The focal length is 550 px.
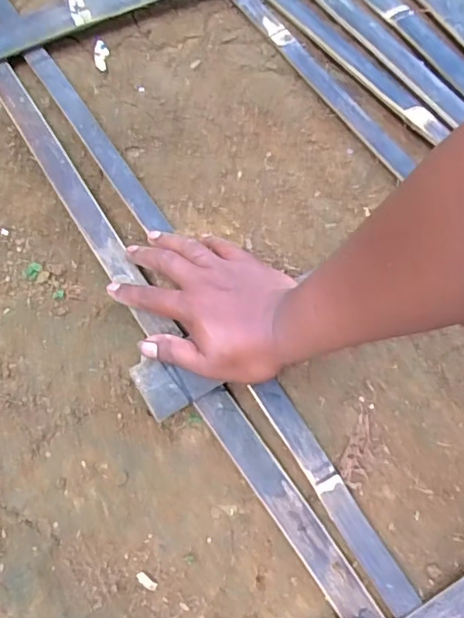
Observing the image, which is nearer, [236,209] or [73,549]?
[73,549]

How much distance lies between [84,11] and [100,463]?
46.7 cm

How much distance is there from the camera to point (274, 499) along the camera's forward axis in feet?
1.38

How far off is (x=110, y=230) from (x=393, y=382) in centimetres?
28.6

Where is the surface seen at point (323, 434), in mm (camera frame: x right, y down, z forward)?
(76, 105, 458)

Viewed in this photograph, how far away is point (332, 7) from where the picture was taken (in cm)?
67.9

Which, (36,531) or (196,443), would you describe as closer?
(36,531)

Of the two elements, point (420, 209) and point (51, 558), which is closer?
point (420, 209)

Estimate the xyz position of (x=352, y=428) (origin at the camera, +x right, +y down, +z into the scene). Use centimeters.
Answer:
(10.1, 10.1, 46.3)

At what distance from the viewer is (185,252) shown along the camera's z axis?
1.542 feet

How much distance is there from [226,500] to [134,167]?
33.5 centimetres

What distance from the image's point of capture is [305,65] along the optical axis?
24.60 inches

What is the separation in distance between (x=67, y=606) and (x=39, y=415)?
0.486 feet

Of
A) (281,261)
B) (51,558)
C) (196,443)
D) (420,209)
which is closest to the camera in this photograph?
(420,209)

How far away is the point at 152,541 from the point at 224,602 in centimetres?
7.0

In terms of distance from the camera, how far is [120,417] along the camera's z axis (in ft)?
1.48

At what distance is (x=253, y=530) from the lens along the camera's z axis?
0.42 meters

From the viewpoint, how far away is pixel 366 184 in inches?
22.75

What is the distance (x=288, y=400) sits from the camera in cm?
45.8

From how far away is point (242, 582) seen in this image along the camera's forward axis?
1.320ft

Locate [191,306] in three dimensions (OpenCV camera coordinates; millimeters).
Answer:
(-33, -2, 438)

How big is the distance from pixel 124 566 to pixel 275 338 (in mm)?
207

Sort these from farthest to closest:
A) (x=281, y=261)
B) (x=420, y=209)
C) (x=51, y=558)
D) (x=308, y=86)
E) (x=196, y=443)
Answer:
(x=308, y=86)
(x=281, y=261)
(x=196, y=443)
(x=51, y=558)
(x=420, y=209)
